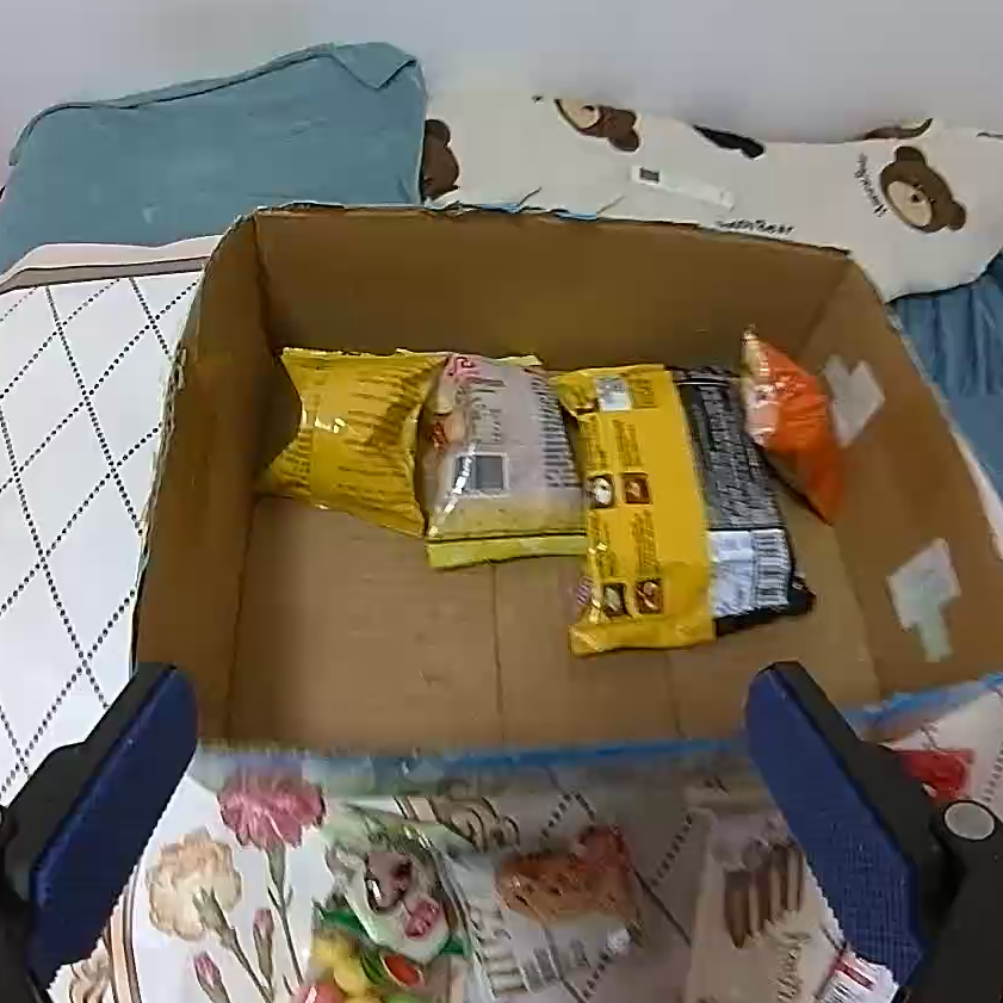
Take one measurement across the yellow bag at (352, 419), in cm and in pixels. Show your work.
Actual size ≈ 7.6 cm
Endpoints: (342, 510), (361, 353)
Size in pixels = √((361 − 342)² + (510 − 353)²) = 158 px
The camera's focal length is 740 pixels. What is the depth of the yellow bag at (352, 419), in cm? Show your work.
Depth = focal length × actual size / size in pixels = 740 × 7.6 / 158 = 35.6 cm
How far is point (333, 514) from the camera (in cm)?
34.6
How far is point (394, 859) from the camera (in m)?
0.273
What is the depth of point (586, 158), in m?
1.221
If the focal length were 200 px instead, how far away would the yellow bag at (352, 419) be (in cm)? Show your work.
Depth = focal length × actual size / size in pixels = 200 × 7.6 / 158 = 9.6 cm
